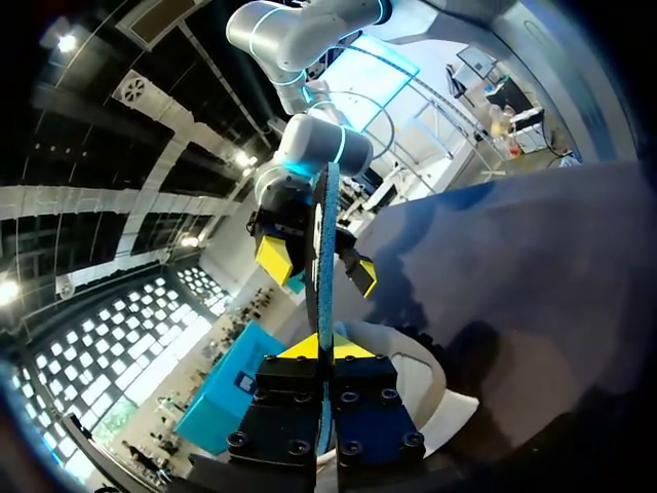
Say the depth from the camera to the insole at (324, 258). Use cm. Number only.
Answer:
9.1
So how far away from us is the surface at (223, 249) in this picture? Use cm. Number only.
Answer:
729.9
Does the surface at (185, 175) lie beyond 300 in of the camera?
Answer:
No.
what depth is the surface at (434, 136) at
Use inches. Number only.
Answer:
99.6
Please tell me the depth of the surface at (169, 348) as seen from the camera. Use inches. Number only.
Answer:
195.4
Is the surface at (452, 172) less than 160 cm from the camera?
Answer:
No.
